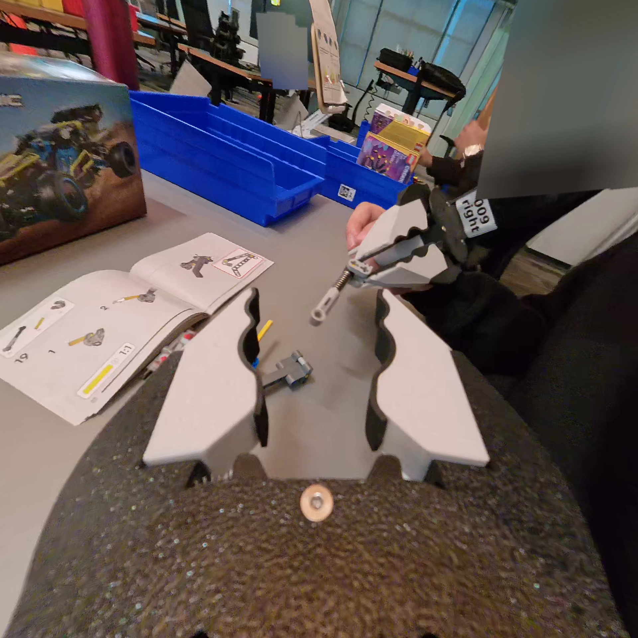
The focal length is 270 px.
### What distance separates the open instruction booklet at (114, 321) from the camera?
0.221 m

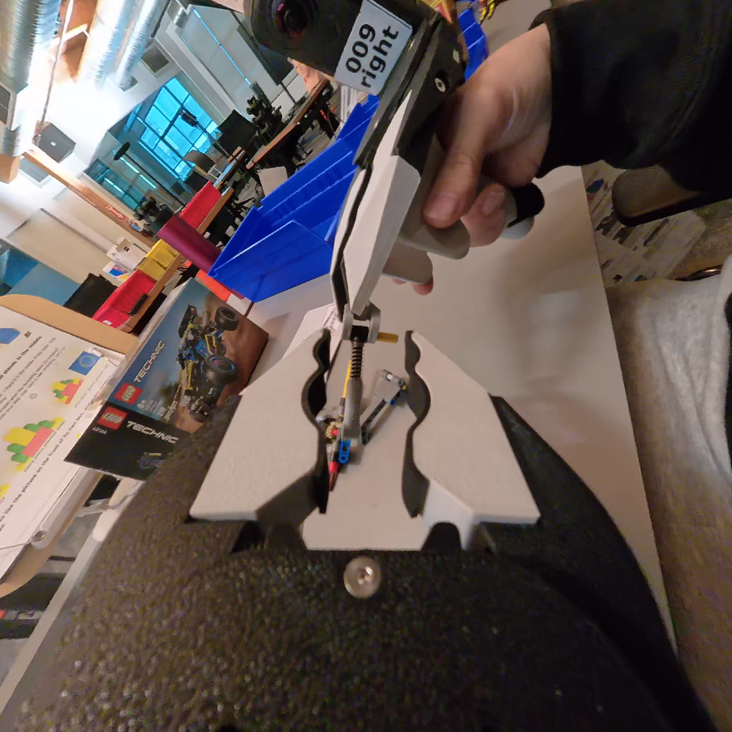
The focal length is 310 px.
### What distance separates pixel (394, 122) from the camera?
0.144 m

